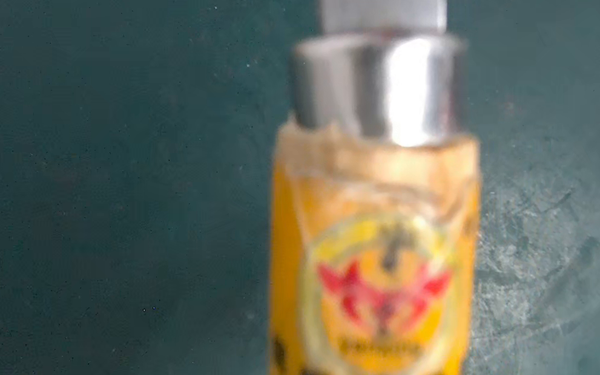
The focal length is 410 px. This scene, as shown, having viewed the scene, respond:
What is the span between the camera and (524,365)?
17.5 cm

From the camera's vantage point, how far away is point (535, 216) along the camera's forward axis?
179mm

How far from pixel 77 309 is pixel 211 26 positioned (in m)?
0.122

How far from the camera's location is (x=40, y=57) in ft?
0.604

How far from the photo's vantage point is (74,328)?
0.178 meters

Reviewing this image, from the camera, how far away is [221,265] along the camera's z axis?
179 mm

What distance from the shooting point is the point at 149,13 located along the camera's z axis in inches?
7.26

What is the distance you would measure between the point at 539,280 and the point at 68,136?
0.214 m

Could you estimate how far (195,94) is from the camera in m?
0.182

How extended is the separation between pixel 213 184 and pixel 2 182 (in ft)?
0.267

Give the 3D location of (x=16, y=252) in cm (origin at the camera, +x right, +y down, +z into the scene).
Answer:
(-11.0, 2.3, 18.0)

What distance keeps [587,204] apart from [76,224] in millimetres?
227

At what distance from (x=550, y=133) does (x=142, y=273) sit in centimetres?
19.2

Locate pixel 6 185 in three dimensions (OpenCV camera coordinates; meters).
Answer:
(-0.115, -0.001, 0.182)

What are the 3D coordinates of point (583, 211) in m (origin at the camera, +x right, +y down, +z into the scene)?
(0.136, 0.011, 0.179)

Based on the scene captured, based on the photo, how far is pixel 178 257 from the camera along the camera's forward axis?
17.9 centimetres

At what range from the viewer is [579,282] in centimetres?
17.7

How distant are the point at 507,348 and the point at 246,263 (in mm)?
122
